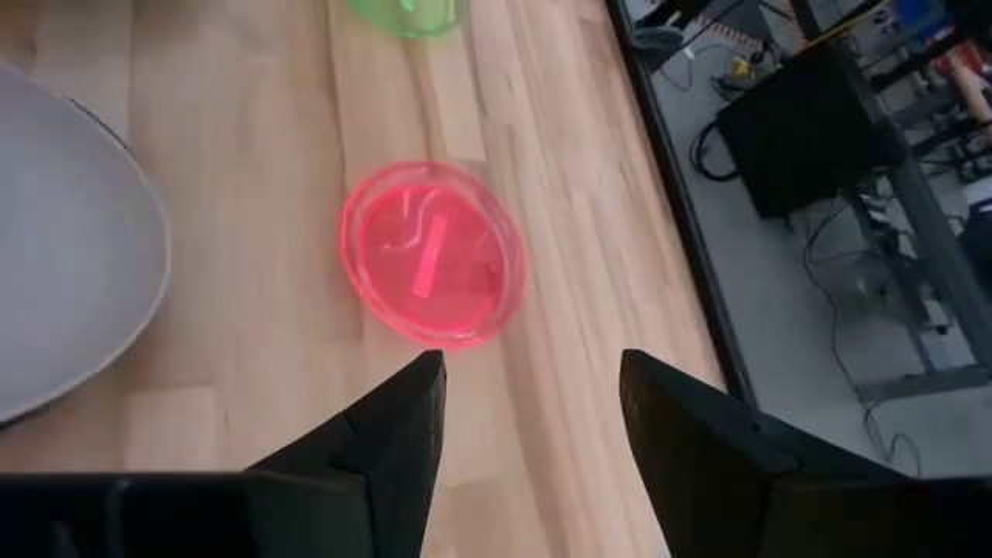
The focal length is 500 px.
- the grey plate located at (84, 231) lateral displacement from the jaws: left by 24 cm
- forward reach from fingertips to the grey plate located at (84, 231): 17 cm
